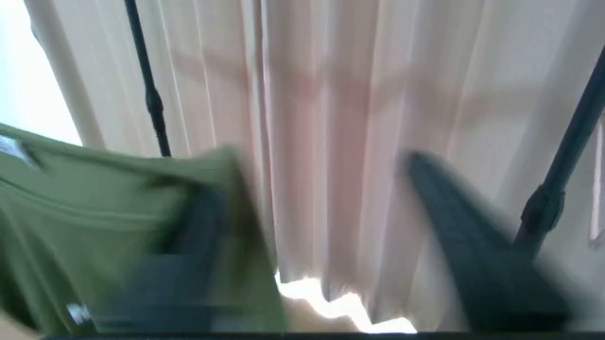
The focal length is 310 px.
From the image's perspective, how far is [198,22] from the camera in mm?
747

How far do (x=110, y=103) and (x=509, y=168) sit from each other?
125.9 cm

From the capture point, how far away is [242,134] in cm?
90.4

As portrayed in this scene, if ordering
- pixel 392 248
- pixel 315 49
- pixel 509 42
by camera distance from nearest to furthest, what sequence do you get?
pixel 509 42, pixel 315 49, pixel 392 248

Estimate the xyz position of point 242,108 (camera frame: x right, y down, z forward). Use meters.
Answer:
(-0.158, -0.176, 0.858)

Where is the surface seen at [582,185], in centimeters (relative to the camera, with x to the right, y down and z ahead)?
(55.9, 2.8, 59.7)

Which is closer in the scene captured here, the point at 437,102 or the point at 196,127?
the point at 437,102

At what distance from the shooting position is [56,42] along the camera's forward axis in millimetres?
1063

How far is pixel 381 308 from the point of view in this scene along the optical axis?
1.010 m

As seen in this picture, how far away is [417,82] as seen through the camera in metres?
0.635

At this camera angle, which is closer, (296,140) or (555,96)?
(555,96)

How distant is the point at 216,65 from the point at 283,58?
198 mm

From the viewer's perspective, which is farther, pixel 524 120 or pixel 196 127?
pixel 196 127

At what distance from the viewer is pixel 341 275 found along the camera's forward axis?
102.3 centimetres

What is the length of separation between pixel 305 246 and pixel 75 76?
3.405ft

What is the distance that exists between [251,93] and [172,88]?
276 millimetres

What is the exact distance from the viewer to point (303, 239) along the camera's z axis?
1025 mm

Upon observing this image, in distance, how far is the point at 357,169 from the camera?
0.789m

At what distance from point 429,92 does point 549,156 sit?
0.264 m

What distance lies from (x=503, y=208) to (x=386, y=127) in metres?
0.320

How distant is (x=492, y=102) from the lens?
59.1 centimetres

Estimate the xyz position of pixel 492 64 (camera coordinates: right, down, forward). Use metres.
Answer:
(0.356, -0.196, 0.558)

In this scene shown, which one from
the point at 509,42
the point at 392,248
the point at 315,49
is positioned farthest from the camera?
the point at 392,248
